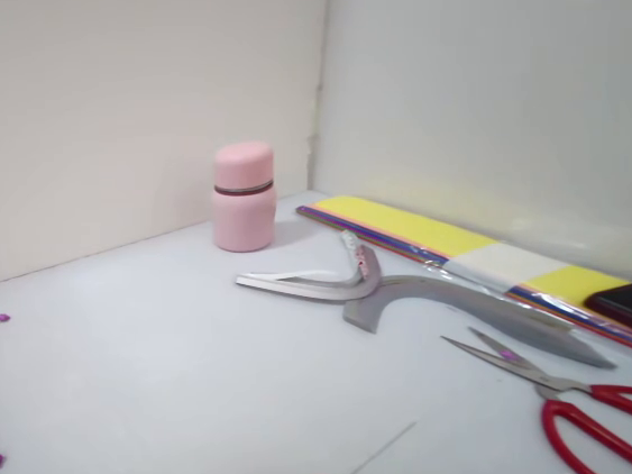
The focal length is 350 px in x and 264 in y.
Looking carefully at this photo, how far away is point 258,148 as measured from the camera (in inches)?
16.98

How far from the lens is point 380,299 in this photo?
420 millimetres

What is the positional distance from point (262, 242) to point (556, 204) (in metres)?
0.28

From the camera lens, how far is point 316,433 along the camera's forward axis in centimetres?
26.3

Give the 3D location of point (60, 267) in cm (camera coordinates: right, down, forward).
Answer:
(-33.7, 4.3, 41.6)

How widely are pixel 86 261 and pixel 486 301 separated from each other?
456 mm

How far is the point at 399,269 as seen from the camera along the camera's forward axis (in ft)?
1.52

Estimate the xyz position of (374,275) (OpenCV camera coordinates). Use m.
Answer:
(0.056, 0.055, 0.446)

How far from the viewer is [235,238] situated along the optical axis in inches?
18.88

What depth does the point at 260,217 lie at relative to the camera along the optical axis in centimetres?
48.2

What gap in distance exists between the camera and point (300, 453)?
0.803 ft

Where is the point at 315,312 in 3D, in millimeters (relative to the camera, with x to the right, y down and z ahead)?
(3, 101, 394)

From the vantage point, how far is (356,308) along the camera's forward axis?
0.40 metres

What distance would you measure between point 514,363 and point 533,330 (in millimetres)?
52

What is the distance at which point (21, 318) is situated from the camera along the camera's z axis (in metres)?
0.30

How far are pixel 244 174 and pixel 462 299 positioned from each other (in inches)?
10.74

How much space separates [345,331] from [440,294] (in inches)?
4.49
